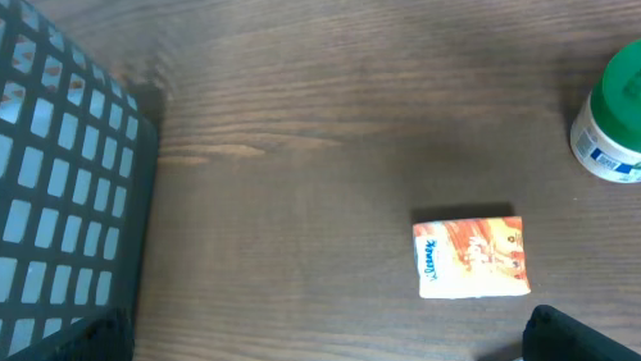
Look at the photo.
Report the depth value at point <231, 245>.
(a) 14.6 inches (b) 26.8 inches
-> a
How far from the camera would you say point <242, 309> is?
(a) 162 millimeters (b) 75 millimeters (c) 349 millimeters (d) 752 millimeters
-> c
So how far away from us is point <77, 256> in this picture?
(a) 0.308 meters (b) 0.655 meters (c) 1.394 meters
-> a
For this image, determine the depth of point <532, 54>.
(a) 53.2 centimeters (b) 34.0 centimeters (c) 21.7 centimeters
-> b
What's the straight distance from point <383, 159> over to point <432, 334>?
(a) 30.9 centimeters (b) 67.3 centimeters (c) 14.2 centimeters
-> c
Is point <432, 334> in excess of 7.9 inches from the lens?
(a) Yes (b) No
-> a
